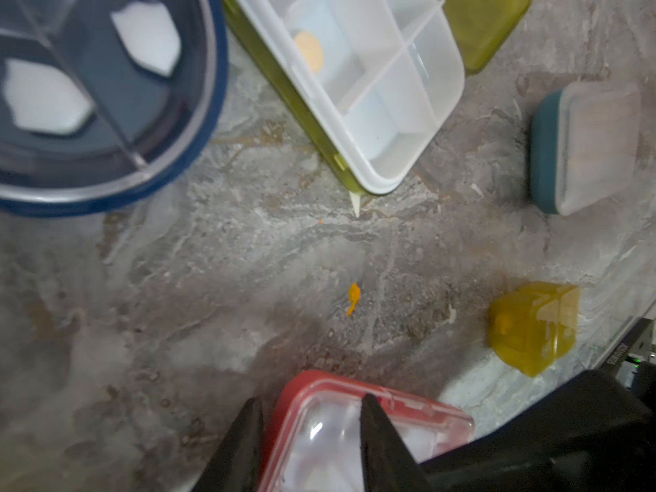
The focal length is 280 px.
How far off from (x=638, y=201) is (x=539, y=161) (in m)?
0.233

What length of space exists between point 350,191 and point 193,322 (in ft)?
0.236

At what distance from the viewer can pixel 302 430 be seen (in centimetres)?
10.7

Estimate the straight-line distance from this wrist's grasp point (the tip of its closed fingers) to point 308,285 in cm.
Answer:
4.0

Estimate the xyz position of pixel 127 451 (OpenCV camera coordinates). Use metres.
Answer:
(-0.060, 0.057, 0.077)

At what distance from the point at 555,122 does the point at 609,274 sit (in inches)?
8.43

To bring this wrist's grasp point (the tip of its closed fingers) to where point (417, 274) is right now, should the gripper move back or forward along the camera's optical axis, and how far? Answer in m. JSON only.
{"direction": "forward", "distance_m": 0.043}

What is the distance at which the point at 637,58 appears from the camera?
25.5cm

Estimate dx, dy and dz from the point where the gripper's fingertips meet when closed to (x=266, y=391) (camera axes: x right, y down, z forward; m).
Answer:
(-0.017, -0.002, 0.006)

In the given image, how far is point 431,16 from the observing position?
0.308 ft

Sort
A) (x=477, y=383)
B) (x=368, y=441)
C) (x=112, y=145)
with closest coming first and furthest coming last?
(x=112, y=145) → (x=368, y=441) → (x=477, y=383)

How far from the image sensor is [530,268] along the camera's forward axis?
7.80 inches

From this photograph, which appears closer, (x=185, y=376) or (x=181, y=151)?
(x=181, y=151)

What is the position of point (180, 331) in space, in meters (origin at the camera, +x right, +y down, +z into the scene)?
(-0.046, 0.025, 0.082)

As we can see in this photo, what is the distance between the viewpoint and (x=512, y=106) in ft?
0.543

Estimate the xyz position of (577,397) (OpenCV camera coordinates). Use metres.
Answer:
(0.091, 0.051, 0.105)

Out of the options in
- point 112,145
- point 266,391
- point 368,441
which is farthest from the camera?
point 266,391

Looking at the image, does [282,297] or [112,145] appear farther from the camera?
[282,297]

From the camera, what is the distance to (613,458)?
97 millimetres

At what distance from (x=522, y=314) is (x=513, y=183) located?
7.3 cm

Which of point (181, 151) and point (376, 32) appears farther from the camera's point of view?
point (376, 32)

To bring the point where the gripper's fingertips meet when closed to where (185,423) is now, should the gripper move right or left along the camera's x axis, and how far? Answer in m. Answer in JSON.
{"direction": "left", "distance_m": 0.040}

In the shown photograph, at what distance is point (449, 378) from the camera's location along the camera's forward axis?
0.532 ft

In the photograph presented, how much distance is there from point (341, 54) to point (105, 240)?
0.301ft

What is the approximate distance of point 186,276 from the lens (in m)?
0.082

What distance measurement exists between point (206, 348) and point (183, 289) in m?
0.020

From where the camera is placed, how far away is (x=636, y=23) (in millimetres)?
245
